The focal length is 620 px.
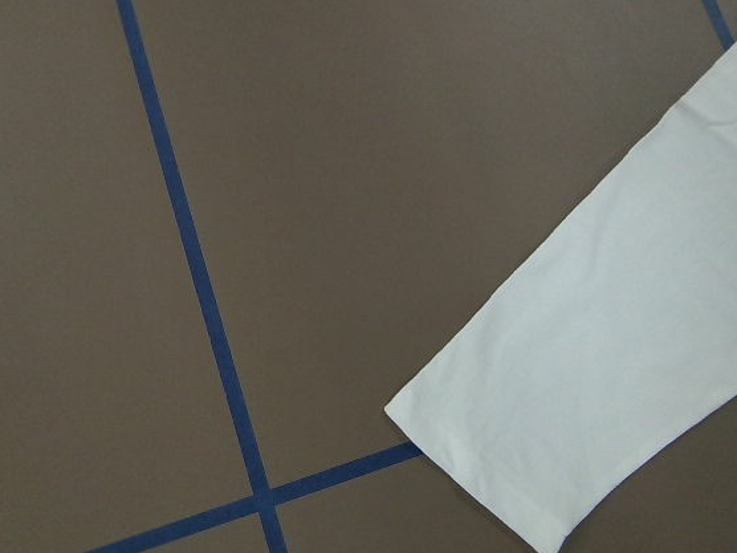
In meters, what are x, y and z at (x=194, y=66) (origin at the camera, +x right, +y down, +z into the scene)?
(-0.116, -0.140, 0.411)

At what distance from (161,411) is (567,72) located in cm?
34.9

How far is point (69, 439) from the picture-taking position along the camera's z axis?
1.202 ft

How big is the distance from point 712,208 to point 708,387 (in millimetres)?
119

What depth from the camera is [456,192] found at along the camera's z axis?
406 mm

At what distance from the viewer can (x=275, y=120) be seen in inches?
16.05

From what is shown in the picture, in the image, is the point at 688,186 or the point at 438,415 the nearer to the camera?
the point at 438,415

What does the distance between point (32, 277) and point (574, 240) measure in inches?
13.57

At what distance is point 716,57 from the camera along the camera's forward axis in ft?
1.426

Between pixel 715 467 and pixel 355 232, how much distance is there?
0.268 m

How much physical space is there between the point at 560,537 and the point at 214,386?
8.93 inches

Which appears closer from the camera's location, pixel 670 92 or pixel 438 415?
pixel 438 415

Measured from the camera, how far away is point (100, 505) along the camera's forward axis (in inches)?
14.22

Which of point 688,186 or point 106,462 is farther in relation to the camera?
point 688,186

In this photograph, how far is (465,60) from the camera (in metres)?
0.423

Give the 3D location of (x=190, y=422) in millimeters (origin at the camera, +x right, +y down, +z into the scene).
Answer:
(-107, 88, 372)

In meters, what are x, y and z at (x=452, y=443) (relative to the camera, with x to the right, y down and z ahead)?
(0.051, 0.102, 0.377)

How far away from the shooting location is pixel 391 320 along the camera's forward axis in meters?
0.389

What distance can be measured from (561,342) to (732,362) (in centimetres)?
11.2

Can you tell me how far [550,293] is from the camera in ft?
1.302

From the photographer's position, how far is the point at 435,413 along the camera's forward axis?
1.244 feet
